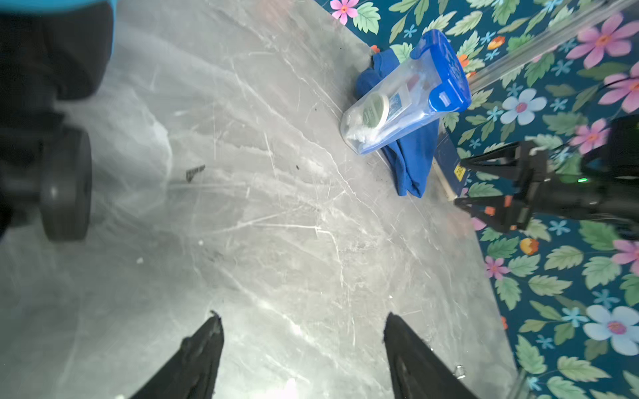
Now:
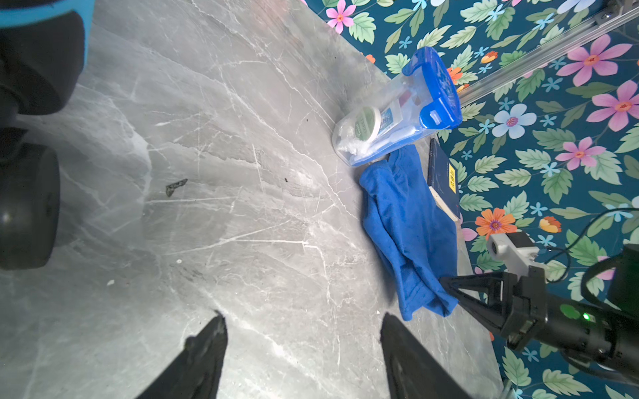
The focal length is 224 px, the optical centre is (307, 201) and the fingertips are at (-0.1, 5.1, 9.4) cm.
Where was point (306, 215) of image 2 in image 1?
[318, 202]
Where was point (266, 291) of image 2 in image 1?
[282, 273]
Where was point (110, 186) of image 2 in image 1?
[135, 172]
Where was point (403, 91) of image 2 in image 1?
[411, 75]
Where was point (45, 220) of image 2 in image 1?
[83, 198]
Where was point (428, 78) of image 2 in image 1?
[436, 60]
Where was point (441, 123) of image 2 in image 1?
[450, 105]
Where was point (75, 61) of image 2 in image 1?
[104, 49]
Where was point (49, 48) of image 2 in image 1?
[83, 35]
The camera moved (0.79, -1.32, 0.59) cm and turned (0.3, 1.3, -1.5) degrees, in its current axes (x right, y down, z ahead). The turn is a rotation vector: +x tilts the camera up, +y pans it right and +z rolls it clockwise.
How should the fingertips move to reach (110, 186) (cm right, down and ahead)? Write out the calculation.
Same point in image 1: (135, 172)
Lens distortion: small
With the camera's turn undone = (135, 172) rotated by (-0.3, -1.3, 1.5) degrees = (128, 168)
Parallax in x = 128 - 110 = 18 px
Pixels from centre = 128 - 307 = -179 px
Depth = (focal length × move right - pixels from centre × move ahead) / parallax = (224 × 0.79 - (-179) × 0.59) / 18 = (176.96 - (-105.61)) / 18 = 282.57 / 18 = 15.7 cm
Right of the camera = (x - centre x) × depth / focal length = (110 - 307) × 15.7 / 224 = -13.8 cm
Down from the camera = (y - centre y) × depth / focal length = (186 - 201) × 15.7 / 224 = -1.1 cm
Offset = (right, down, depth) - fingertips = (-13.8, -1.1, 15.7) - (-0.1, 5.1, 9.4) = (-13.7, -6.2, 6.3) cm
If I closed now, would that point be between the fingertips? no
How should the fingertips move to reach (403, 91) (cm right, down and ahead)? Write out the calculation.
Same point in image 1: (411, 75)
Lens distortion: small, but non-square pixels can throw off triangulation
Estimated depth ≈ 25.6 cm
Right of the camera ≈ 11.1 cm
Down from the camera ≈ -11.9 cm
Offset = (right, down, depth) - fingertips = (11.1, -11.9, 25.6) - (-0.1, 5.1, 9.4) = (11.2, -17.0, 16.2) cm
If I closed now, would that point be between the fingertips? no
